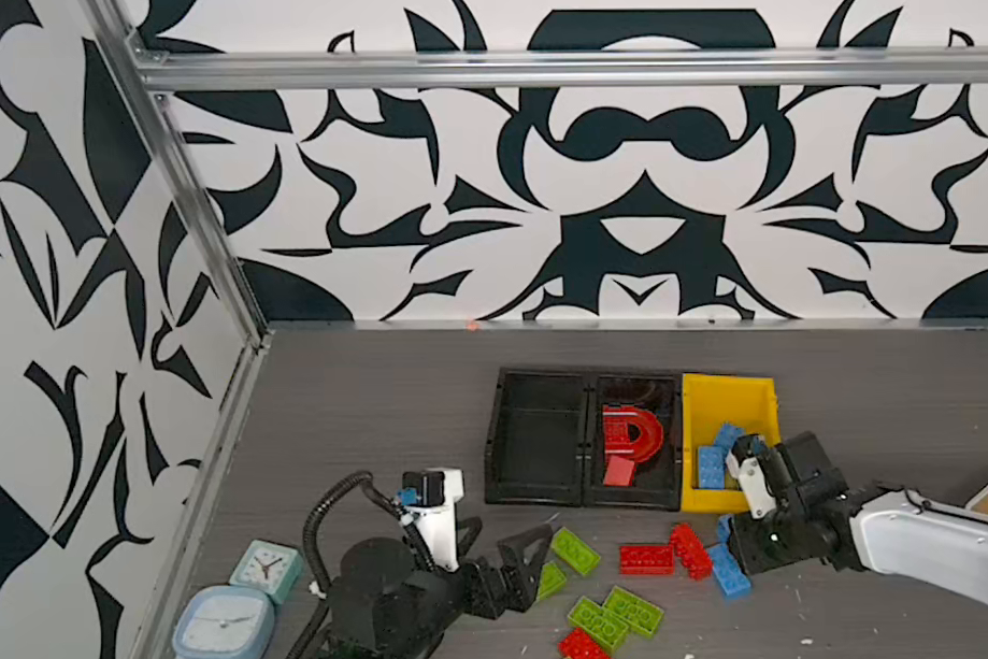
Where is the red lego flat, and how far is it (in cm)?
(636, 559), 97.9 cm
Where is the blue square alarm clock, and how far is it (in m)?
(217, 629), 0.898 m
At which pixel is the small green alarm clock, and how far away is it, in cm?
(275, 569), 95.5 cm
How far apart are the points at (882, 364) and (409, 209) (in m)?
0.74
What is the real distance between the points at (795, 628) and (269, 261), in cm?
90.0
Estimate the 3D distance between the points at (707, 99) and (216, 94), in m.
0.60
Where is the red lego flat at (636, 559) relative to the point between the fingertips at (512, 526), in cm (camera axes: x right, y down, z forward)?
13.3, 6.1, 14.9
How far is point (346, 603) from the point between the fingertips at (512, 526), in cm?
23.8
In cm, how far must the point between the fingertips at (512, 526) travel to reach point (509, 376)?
29.8
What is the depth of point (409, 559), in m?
0.65
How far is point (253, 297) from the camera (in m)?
1.24
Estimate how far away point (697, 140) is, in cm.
106.2
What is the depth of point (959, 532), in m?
0.60
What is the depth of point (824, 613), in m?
0.95
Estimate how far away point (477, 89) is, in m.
1.00
